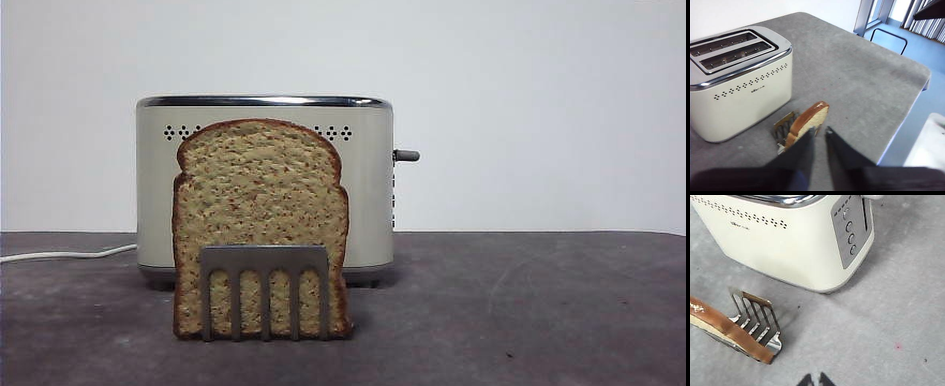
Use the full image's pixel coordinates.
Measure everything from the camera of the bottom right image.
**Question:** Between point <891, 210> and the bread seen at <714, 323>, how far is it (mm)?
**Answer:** 364 millimeters

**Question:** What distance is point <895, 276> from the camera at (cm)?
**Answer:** 49.5 centimeters

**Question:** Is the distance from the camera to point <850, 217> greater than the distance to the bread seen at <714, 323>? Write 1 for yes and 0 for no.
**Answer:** 1

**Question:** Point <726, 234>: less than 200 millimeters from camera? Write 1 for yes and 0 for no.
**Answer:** 0

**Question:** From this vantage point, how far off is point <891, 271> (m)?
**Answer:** 0.502 meters

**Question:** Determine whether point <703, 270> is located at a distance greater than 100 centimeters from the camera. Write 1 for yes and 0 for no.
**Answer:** 0

